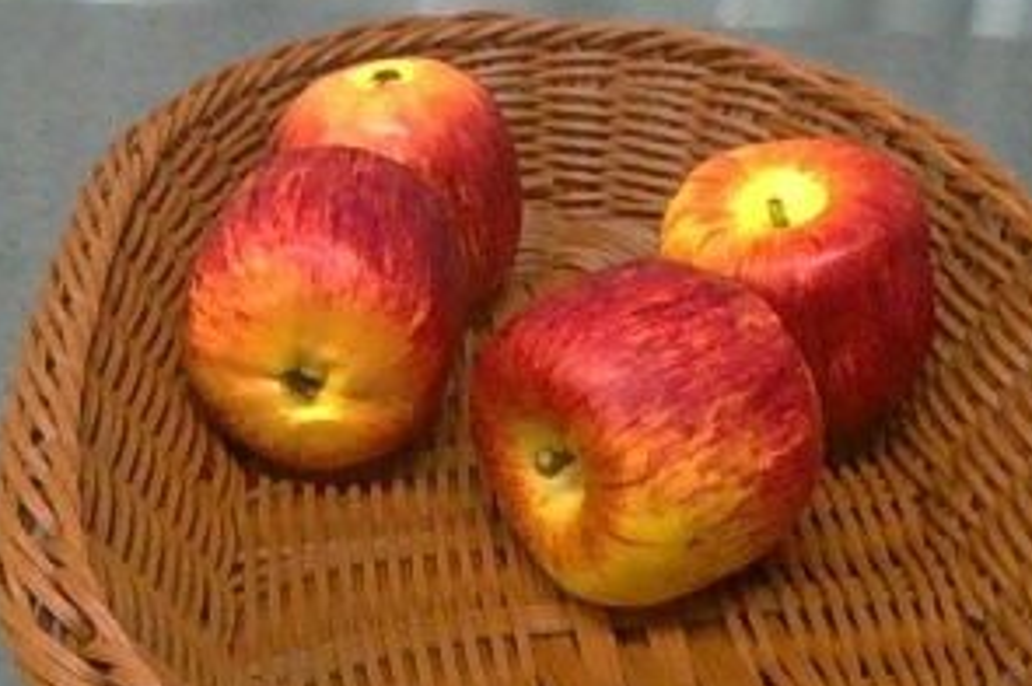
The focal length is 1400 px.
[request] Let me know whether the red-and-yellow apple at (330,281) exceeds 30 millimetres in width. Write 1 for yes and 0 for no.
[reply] 1
